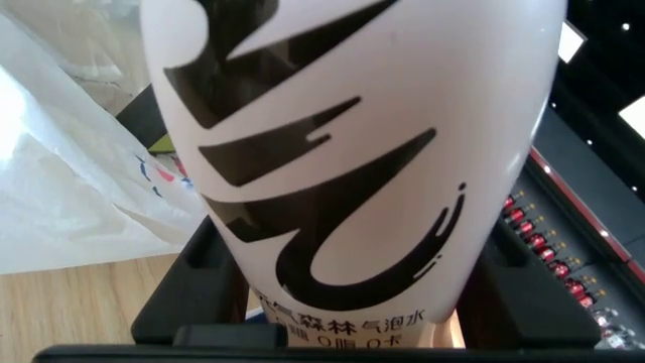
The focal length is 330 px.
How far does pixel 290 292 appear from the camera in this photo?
0.072m

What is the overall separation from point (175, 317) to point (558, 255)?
6.831 ft

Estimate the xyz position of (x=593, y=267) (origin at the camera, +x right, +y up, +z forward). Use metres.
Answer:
(1.354, -0.422, 1.636)

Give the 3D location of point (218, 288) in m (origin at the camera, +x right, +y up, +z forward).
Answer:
(-0.024, -0.024, 0.075)

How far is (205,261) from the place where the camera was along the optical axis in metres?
0.085

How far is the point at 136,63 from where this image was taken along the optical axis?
0.275m

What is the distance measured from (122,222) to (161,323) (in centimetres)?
8.1

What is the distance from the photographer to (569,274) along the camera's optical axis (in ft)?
5.442

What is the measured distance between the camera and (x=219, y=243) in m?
0.090

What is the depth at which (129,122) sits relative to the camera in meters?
0.235

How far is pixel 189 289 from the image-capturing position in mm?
75

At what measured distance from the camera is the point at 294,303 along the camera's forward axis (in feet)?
0.243

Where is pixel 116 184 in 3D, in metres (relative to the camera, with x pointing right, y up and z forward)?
(-0.082, 0.000, 0.131)

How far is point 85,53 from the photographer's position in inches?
9.47
